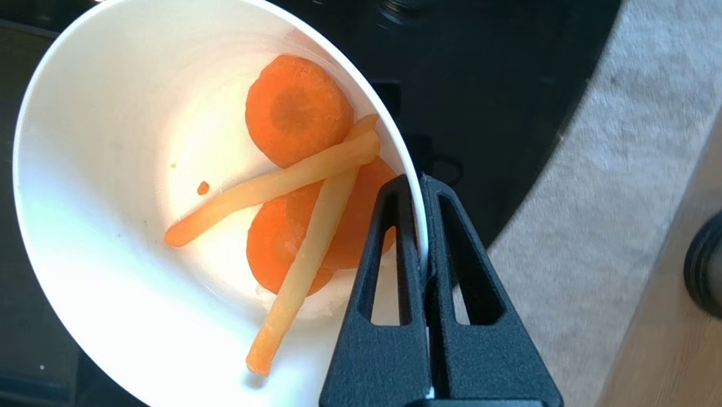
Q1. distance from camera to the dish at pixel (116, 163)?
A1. roughly 6.3 inches

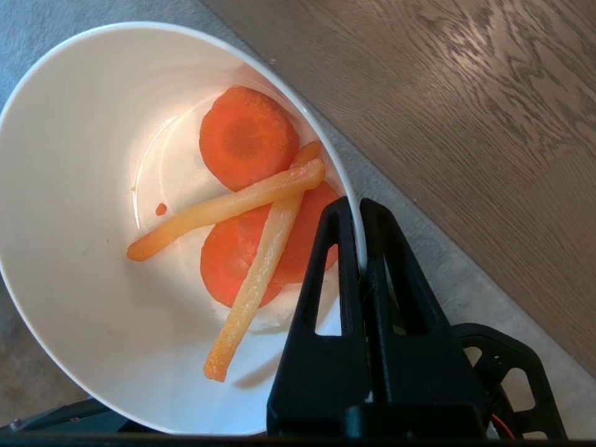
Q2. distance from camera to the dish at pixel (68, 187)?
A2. roughly 6.4 inches

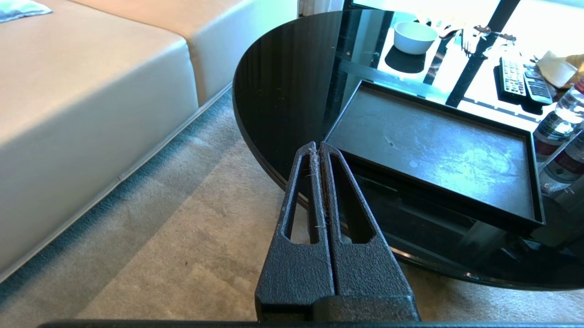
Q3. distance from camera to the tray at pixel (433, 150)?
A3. roughly 21.4 inches

